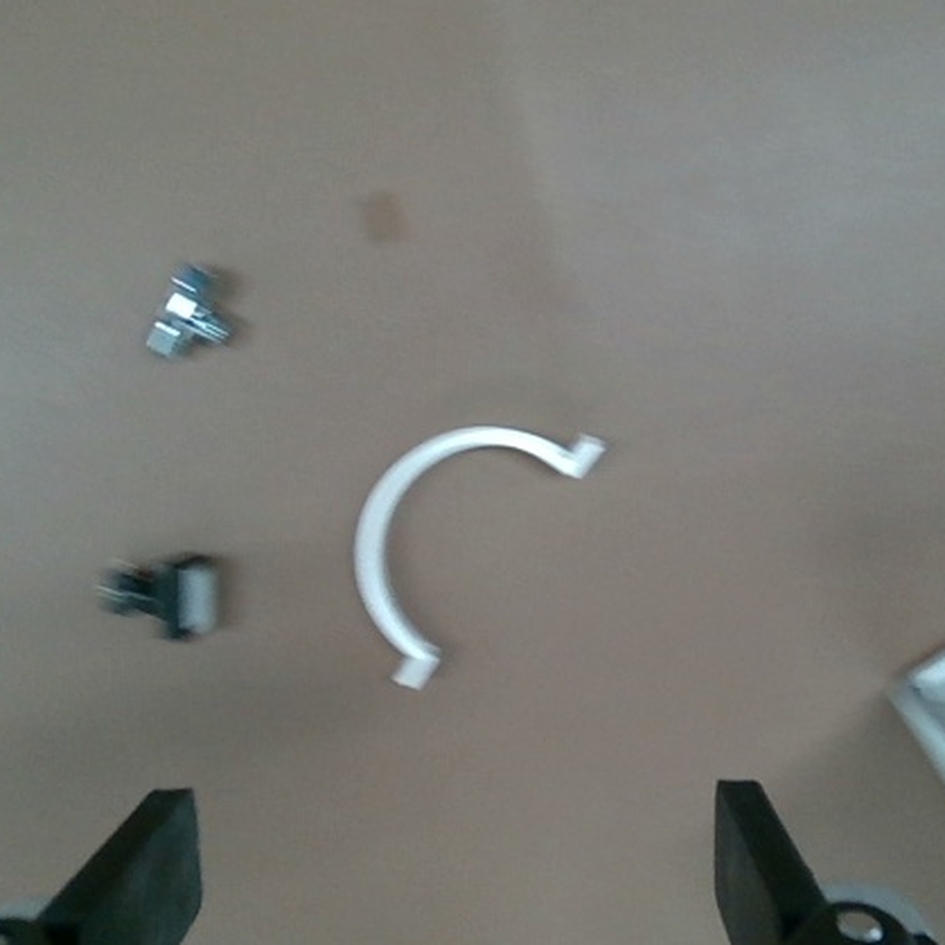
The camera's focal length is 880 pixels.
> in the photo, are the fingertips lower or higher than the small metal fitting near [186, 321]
lower
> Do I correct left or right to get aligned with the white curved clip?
right
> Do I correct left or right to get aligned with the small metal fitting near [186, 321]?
left
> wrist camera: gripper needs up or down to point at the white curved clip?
up
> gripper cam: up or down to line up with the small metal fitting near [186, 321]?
up
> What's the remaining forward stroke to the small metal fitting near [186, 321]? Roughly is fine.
379 mm
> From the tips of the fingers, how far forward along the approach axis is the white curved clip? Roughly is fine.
383 mm
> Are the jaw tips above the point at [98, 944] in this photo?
yes
